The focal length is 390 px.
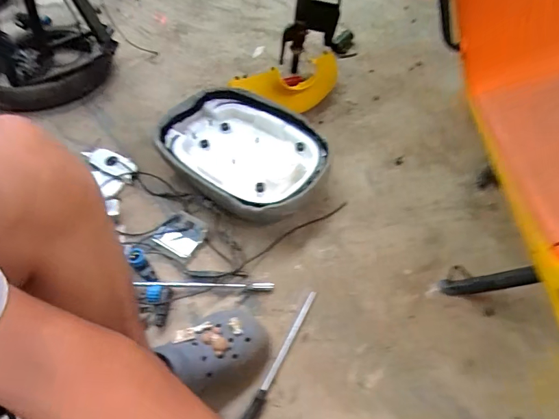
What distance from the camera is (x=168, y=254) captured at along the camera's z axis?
2.423ft

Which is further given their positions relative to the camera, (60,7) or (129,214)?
(60,7)

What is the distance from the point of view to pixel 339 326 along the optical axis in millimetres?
651

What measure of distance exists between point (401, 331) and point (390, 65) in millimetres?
768

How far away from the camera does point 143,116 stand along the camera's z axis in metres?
1.042

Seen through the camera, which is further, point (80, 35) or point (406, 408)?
point (80, 35)

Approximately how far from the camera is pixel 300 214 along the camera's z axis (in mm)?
791

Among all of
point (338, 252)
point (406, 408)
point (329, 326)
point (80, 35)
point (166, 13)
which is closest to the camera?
point (406, 408)

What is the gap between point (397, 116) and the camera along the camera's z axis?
0.989m

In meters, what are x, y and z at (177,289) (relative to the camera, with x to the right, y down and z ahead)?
(-0.182, 0.143, 0.692)

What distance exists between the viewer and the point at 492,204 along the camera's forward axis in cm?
81.1

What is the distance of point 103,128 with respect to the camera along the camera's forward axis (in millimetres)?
934

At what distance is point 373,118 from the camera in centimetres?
96.6

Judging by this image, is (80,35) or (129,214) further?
(80,35)

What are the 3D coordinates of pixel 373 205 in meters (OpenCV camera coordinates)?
(0.198, -0.009, 0.811)

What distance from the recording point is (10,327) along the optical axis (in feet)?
0.836

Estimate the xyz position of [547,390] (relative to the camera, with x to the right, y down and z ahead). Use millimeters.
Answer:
(412, 278, 586)

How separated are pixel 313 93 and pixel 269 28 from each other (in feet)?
1.281

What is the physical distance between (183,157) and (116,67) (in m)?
0.451

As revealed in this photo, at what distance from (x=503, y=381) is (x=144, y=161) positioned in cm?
79.0

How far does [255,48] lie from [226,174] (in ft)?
1.665

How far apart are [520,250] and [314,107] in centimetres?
56.5

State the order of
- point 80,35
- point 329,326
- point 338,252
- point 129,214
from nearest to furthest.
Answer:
point 329,326
point 338,252
point 129,214
point 80,35
